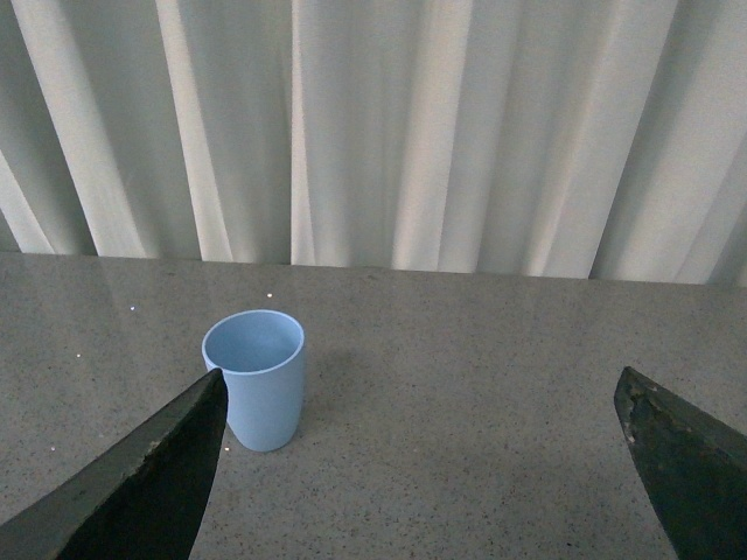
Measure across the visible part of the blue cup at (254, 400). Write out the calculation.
Real size ≈ 12.0 cm
Edges: (252, 311), (256, 451)
Size in pixels = √((256 - 252)² + (451 - 311)²) = 140 px
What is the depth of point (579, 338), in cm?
55.9
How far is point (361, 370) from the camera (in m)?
0.502
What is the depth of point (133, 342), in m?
0.530
